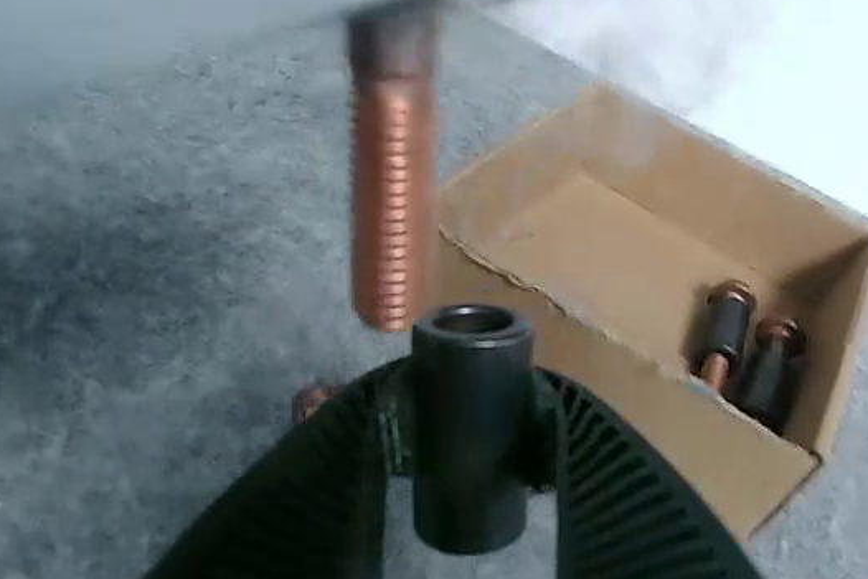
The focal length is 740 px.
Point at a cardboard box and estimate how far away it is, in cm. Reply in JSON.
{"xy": [599, 223], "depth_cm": 36.1}
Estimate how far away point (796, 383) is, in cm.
29.0
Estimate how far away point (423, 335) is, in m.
0.11
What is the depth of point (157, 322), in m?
0.25
